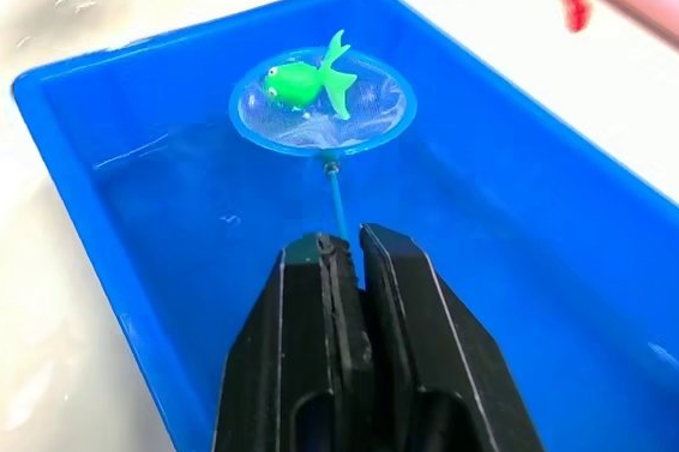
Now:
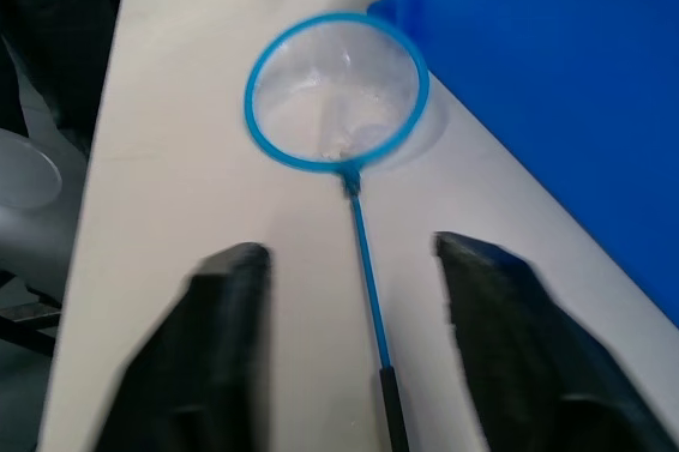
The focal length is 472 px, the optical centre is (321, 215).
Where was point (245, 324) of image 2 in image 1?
on the gripper
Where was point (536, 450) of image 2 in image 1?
on the gripper
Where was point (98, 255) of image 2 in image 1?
out of view
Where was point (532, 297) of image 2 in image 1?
on the gripper
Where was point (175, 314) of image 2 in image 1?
on the gripper
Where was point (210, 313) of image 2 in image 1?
on the gripper
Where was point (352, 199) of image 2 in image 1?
moved
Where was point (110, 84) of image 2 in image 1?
out of view
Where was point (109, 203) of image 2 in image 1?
out of view
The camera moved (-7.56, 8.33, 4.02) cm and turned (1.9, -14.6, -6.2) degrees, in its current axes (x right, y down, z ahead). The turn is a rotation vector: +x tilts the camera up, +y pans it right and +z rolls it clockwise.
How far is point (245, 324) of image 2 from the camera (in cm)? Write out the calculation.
Same point in image 1: it moves with the camera, so can't triangulate
Estimated depth ≈ 6.8 cm
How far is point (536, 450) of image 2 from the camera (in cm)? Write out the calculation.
Same point in image 1: it moves with the camera, so can't triangulate
Estimated depth ≈ 6.4 cm
